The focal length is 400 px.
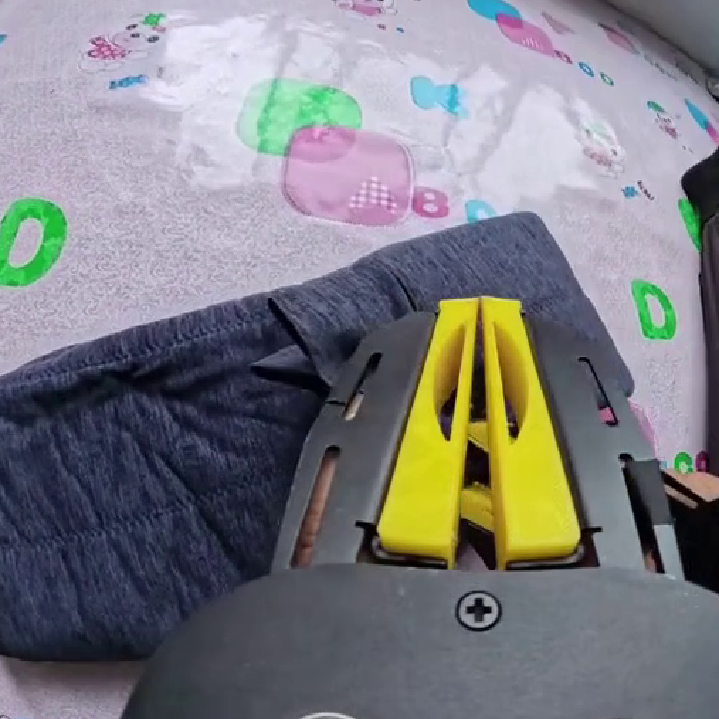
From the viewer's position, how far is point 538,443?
7.5 centimetres

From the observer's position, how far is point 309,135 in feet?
1.262

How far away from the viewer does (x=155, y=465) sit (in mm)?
241

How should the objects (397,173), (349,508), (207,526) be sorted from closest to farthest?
1. (349,508)
2. (207,526)
3. (397,173)

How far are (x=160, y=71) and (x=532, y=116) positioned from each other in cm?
50.8

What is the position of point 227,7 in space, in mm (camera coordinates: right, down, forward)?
(-223, -471, 422)

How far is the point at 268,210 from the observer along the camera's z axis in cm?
35.1

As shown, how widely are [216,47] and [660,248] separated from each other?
681 mm

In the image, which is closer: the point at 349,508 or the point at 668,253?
the point at 349,508

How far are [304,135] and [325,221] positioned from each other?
0.112 m

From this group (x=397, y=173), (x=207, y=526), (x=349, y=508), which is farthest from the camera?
(x=397, y=173)

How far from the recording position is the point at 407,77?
1.458 ft

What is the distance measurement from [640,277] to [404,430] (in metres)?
0.517

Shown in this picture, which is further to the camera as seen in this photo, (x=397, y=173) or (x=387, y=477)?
(x=397, y=173)

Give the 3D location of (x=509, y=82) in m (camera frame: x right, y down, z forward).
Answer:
(0.213, -0.432, 0.496)

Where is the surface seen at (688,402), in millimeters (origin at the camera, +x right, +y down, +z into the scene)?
(412, 68, 395)

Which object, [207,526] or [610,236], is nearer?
[207,526]

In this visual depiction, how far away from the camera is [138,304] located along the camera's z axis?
1.006 ft

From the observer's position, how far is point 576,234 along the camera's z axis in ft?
1.401

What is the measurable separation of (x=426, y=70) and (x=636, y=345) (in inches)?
18.40

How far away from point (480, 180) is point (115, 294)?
38.9cm

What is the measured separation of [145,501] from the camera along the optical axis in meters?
0.233

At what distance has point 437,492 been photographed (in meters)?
0.072
